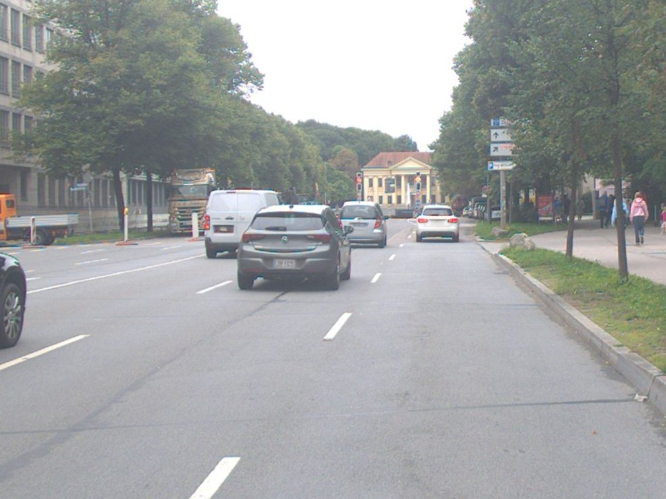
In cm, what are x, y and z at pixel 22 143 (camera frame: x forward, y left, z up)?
(6533, 1781, 587)

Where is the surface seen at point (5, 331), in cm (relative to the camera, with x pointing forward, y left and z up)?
(1240, 353, -85)

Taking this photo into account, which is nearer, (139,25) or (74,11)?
(74,11)

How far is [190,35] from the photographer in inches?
2599

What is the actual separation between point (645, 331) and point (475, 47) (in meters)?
52.9

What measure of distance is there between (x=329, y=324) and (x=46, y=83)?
167ft

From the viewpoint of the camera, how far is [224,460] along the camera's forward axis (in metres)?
6.54

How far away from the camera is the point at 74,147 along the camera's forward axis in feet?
198

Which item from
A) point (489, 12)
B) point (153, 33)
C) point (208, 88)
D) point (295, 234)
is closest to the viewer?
point (295, 234)

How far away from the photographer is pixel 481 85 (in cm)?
5521

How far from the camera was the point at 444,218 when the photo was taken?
43.4m

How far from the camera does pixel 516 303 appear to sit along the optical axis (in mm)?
16073

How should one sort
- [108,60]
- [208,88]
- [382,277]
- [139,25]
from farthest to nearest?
[208,88] > [139,25] > [108,60] > [382,277]

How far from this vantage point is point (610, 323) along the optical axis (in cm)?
1191

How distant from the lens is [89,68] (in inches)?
2398

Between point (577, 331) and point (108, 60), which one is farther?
point (108, 60)

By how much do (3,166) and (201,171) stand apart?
1291 centimetres

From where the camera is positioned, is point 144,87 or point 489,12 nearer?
point 489,12

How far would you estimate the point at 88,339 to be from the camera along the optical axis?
12203mm

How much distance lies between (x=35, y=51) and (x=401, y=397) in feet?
219

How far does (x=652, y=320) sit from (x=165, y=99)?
5139 centimetres

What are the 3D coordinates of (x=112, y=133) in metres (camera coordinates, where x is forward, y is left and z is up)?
(61.31, 11.97, 6.12)

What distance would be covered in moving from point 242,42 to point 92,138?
67.4 feet
